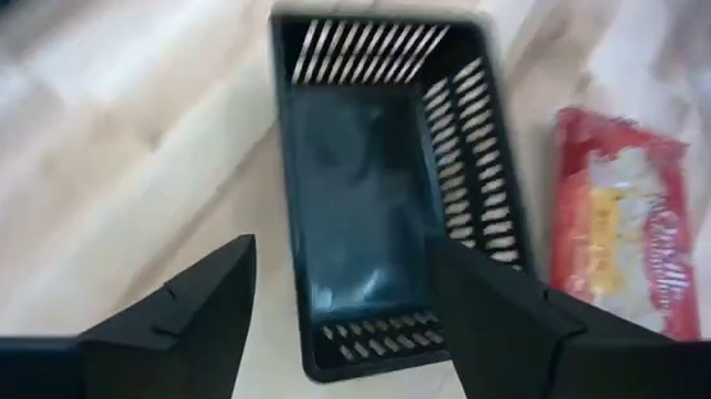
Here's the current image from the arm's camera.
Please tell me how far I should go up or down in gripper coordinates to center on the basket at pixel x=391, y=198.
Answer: 3.5 cm down.
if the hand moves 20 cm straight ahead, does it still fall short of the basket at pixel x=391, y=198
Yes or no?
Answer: No.
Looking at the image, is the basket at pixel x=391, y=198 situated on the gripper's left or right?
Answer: Right.
